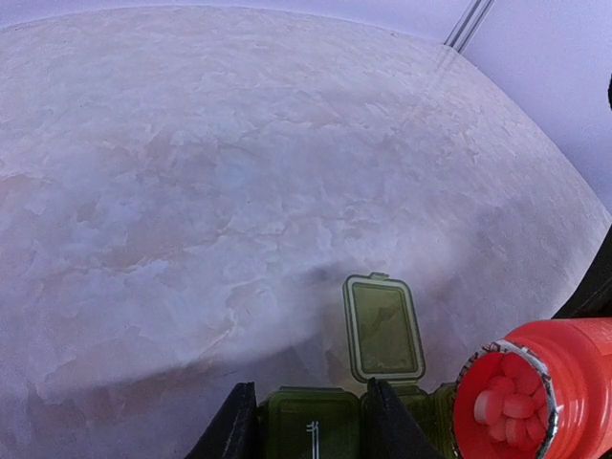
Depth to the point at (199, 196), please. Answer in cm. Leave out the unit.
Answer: 14.7
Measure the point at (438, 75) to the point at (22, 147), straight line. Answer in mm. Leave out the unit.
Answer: 432
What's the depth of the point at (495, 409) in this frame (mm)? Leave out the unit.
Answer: 71
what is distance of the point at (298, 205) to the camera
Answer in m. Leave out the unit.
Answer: 0.164
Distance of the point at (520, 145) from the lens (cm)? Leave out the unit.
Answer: 34.5
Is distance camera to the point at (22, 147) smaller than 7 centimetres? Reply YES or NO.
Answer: NO
